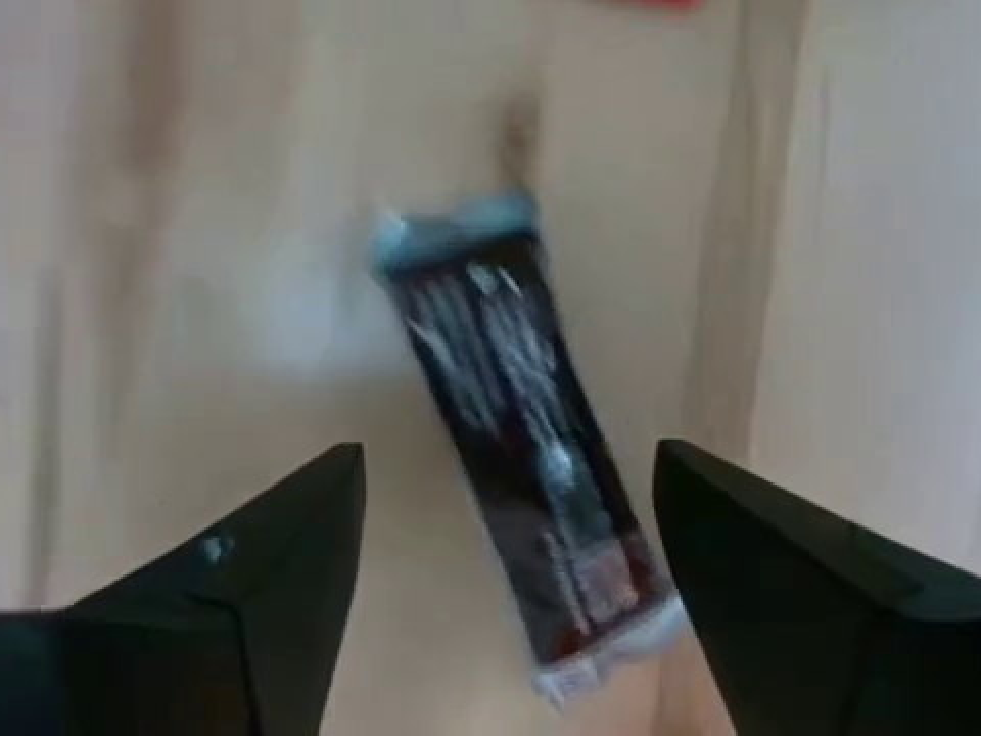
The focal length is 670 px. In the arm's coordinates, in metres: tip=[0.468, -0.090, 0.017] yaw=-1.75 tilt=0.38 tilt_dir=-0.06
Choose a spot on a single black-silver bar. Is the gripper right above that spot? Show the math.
Single black-silver bar: at (524, 475)
Spot straight below the gripper: (526, 473)
Gap right in the image ~ -0.001 m
Gap up in the image ~ 0.000 m
Image right, in the arm's axes = (cos(yaw), sin(yaw)) = (cos(-1.75), sin(-1.75)) = (-0.178, -0.984)
Image up, in the arm's axes = (-sin(yaw), cos(yaw)) = (0.984, -0.178)
Move = gap right * image right + gap up * image up = -0.001 * (-0.178, -0.984) + 0.000 * (0.984, -0.178) = (0.000, 0.001) m
Target = tip + move = (0.468, -0.090) + (0.000, 0.001) = (0.468, -0.089) m
Distance to move = sqrt(0.000**2 + 0.001**2) = 0.001 m
Lined up (within 0.02 m)? 0.001 < 0.02, so yes
